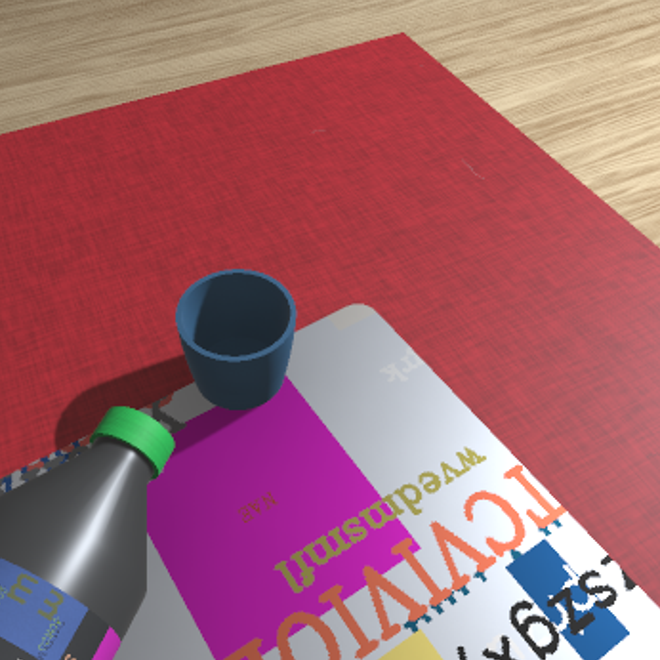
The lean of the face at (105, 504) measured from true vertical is 49 deg.
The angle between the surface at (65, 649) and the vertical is 38 deg.
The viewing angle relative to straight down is 39 deg.
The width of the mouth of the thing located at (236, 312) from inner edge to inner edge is 47 millimetres.
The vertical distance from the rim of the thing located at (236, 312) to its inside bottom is 41 millimetres.
